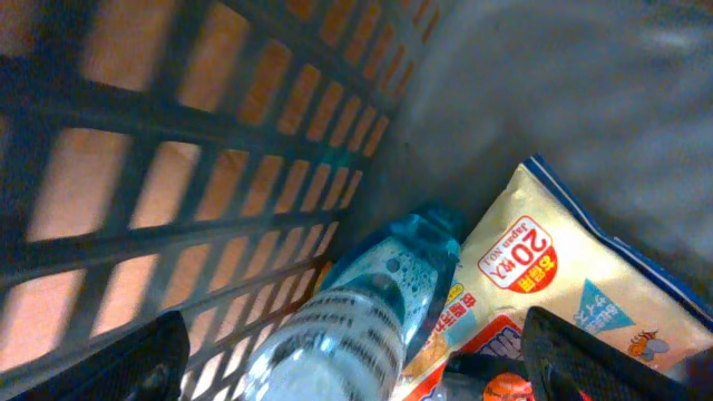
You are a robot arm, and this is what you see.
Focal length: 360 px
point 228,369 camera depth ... 8.0 inches
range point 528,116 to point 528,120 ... 0.1 inches
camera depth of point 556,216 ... 7.4 inches
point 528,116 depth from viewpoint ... 8.5 inches
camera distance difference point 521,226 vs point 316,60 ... 1.8 inches
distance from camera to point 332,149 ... 7.3 inches
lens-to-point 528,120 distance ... 8.5 inches
